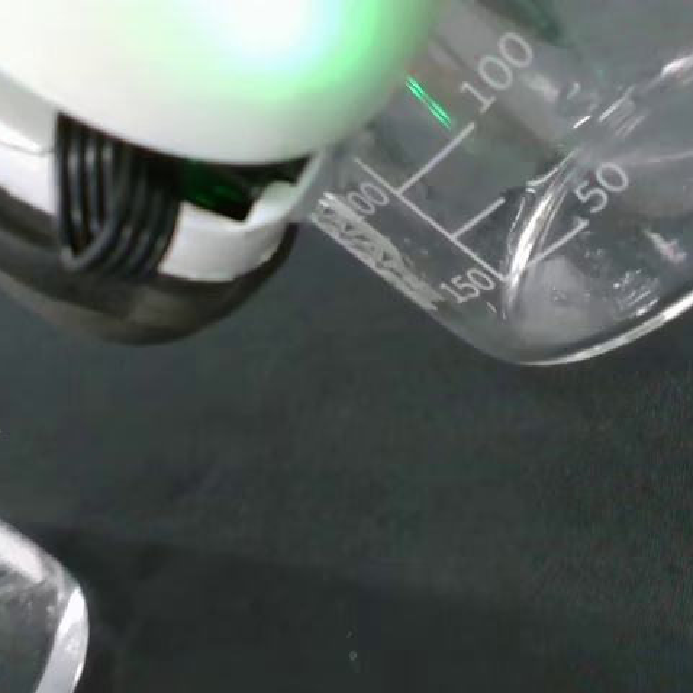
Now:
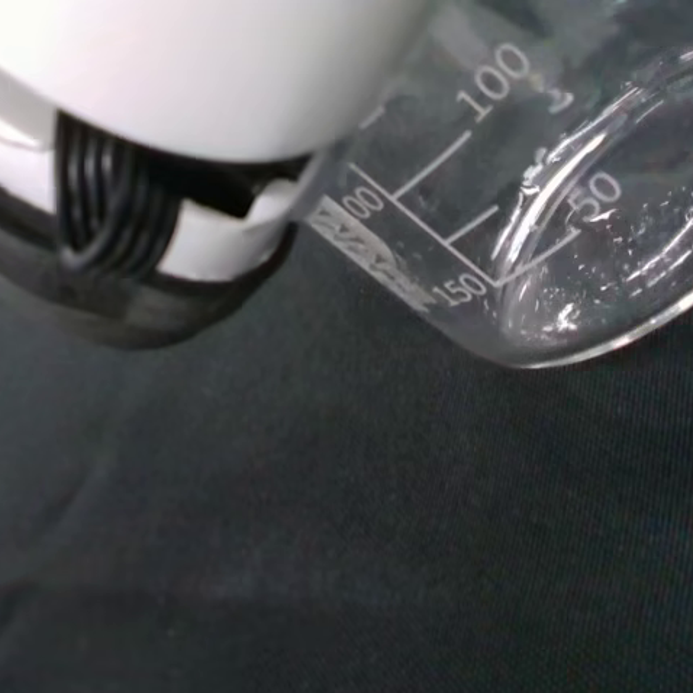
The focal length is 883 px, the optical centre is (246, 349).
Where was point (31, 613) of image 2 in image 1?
[175, 571]
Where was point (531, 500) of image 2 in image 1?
[672, 548]
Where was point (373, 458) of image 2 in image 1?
[527, 495]
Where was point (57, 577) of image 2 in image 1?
[201, 544]
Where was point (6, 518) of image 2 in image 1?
[129, 484]
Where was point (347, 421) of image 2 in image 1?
[499, 461]
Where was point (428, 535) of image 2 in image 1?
[583, 561]
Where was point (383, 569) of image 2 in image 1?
[544, 580]
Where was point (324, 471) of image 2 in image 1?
[480, 498]
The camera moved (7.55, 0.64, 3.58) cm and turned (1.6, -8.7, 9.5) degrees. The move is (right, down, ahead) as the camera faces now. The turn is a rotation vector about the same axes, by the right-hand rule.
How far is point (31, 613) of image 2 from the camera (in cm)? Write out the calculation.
In image 1: (175, 571)
Lens distortion: small
Without the rotation = (175, 571) rotated by (-1.6, 8.7, -9.5) degrees = (349, 596)
Disparity in x = 349 - 31 = 318 px
Pixels from centre = 349 - 246 = 103 px
Depth = (focal length * move right - pixels from centre * move ahead) / disparity = (883 * 7.55 - 103 * 3.58) / 318 = (6666.65 - 368.74) / 318 = 6297.91 / 318 = 19.8 cm
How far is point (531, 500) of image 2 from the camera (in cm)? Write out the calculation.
In image 1: (672, 548)
Lens distortion: small
Without the rotation = (672, 548) rotated by (-1.6, 8.7, -9.5) degrees = (888, 502)
Disparity in x = 888 - 531 = 357 px
Pixels from centre = 888 - 246 = 642 px
Depth = (focal length * move right - pixels from centre * move ahead) / disparity = (883 * 7.55 - 642 * 3.58) / 357 = (6666.65 - 2298.36) / 357 = 4368.29 / 357 = 12.2 cm
